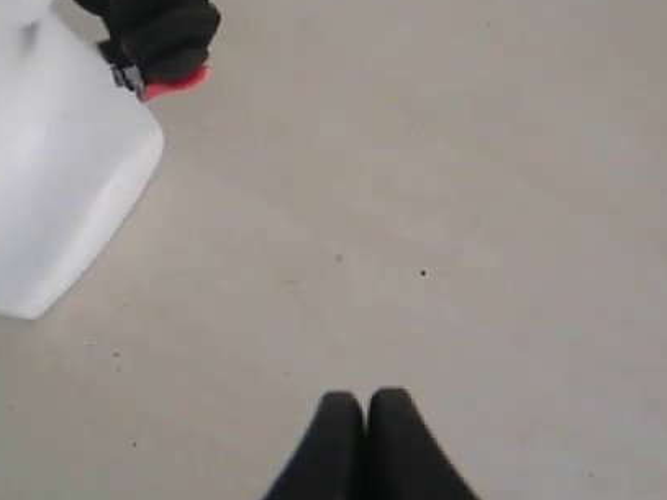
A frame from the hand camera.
Operator: Can you measure the point at [233, 102] to the point at [41, 395]? Measure in mm. Return JSON.
Robot: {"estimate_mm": 194}
Operator: Measure how far the point at [190, 328] and the point at [300, 494] are from each other. Measure in mm. Return JSON.
Robot: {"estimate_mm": 341}
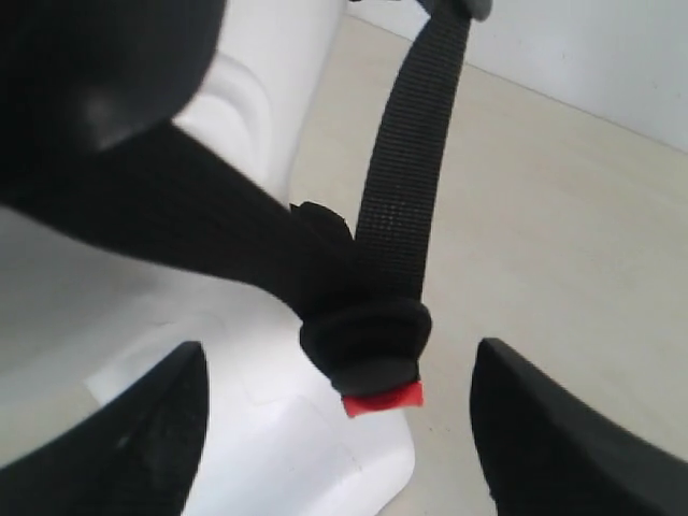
Operator: Can you measure the point at [175, 470] to the point at [501, 238]? Measure in mm. Return JSON.
Robot: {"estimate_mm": 360}
Operator: Measure how far the point at [304, 473] and the point at [532, 467] are from each other. Measure in mm. Return JSON.
Robot: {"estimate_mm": 160}
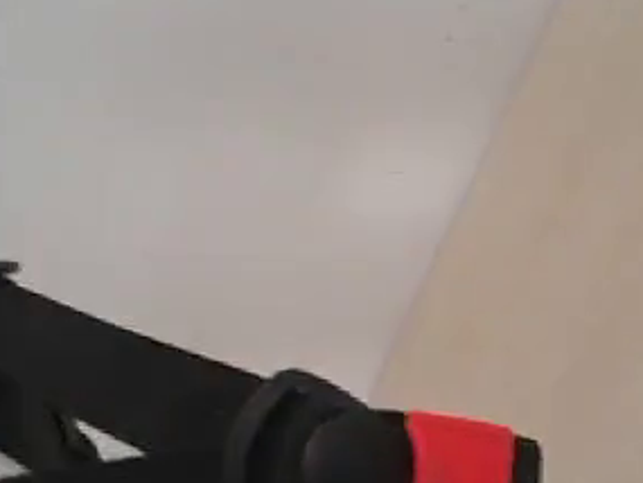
Operator: Can you measure the point at [506, 138] to the point at [538, 179]? Measure in mm. Return JSON.
Robot: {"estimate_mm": 59}
Operator: Measure how far the point at [57, 224] and the point at [201, 156] are from each other. Measure in mm. Return JSON.
Robot: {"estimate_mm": 100}
